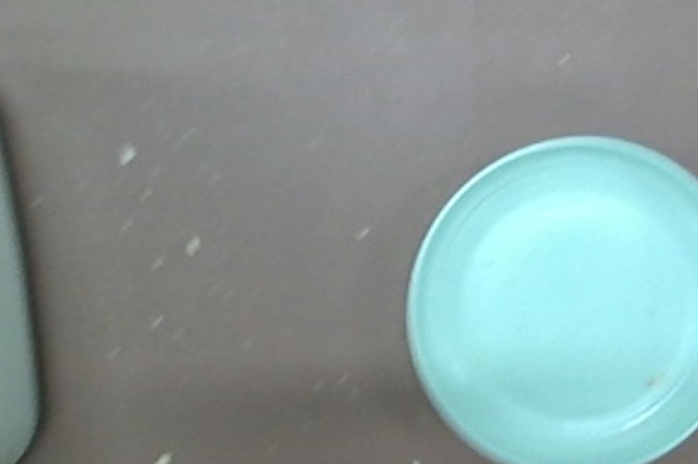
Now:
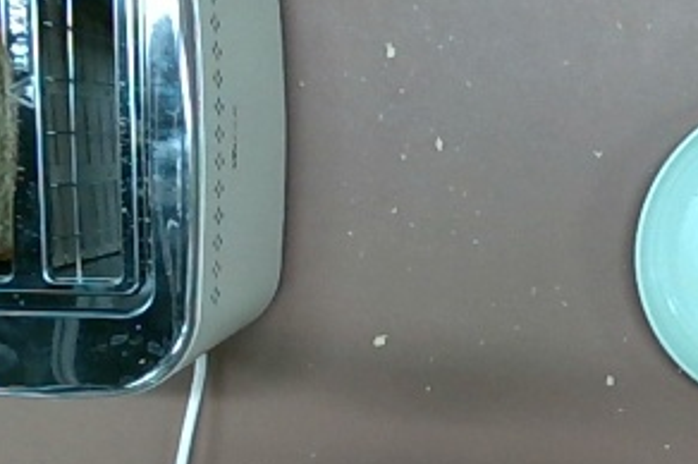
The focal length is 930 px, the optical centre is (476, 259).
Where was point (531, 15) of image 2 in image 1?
[272, 98]
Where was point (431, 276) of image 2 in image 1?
[207, 385]
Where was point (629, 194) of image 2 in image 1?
[402, 272]
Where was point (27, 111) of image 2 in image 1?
out of view
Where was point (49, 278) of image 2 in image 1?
out of view
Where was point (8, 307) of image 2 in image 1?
out of view
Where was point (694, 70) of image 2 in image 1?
[450, 133]
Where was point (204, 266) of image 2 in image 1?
out of view
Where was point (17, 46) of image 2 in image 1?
out of view
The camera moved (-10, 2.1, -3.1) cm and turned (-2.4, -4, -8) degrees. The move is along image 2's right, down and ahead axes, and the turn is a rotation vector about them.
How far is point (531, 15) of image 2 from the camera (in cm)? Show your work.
Same point in image 1: (272, 98)
Lens distortion: small
Corrected for the turn = (272, 98) rotated by (2.4, 4, 8) degrees = (364, 38)
Disparity in x = 364 - 531 = -167 px
Pixels from centre = 364 - 476 = -112 px
Depth = (focal length * move right - pixels from centre * move ahead) / disparity = (930 * (-10) - (-112) * (-3.1)) / (-167) = (-9300 - 347.2) / (-167) = -9647.2 / (-167) = 57.8 cm
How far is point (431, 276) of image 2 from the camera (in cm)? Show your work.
Same point in image 1: (207, 385)
Lens distortion: small
Corrected for the turn = (207, 385) rotated by (2.4, 4, 8) degrees = (265, 310)
Disparity in x = 265 - 431 = -166 px
Pixels from centre = 265 - 476 = -211 px
Depth = (focal length * move right - pixels from centre * move ahead) / disparity = (930 * (-10) - (-211) * (-3.1)) / (-166) = (-9300 - 654.1) / (-166) = -9954.1 / (-166) = 60.0 cm
